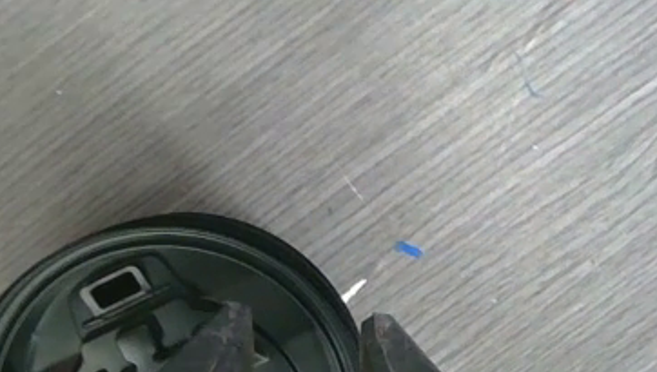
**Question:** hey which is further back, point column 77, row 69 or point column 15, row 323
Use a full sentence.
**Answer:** Between point column 77, row 69 and point column 15, row 323, the object deeper in the scene is point column 77, row 69.

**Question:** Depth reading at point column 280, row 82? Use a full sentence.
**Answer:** From the viewpoint of this photo, point column 280, row 82 is 21.0 cm away.

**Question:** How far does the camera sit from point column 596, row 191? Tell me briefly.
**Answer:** Point column 596, row 191 is at a depth of 22.0 cm.

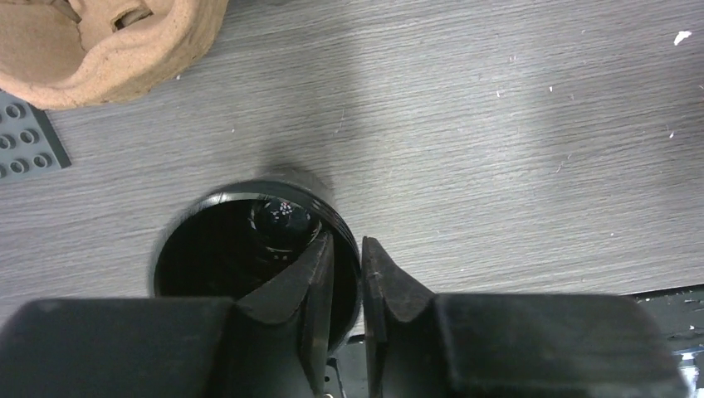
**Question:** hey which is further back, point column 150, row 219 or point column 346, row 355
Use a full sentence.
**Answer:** Between point column 150, row 219 and point column 346, row 355, the object deeper in the scene is point column 346, row 355.

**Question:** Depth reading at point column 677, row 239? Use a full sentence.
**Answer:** From the viewpoint of this photo, point column 677, row 239 is 27.2 cm away.

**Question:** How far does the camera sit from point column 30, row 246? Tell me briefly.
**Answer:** Point column 30, row 246 is at a depth of 26.1 cm.

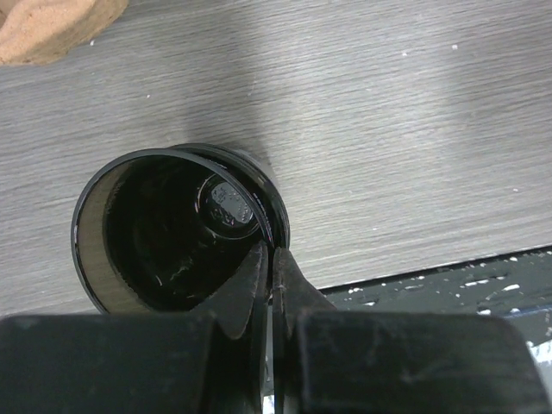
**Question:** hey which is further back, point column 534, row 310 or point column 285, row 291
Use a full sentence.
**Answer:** Between point column 534, row 310 and point column 285, row 291, the object deeper in the scene is point column 534, row 310.

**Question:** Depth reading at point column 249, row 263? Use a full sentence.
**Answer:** From the viewpoint of this photo, point column 249, row 263 is 12.2 cm away.

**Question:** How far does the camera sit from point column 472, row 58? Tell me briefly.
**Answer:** Point column 472, row 58 is at a depth of 25.4 cm.

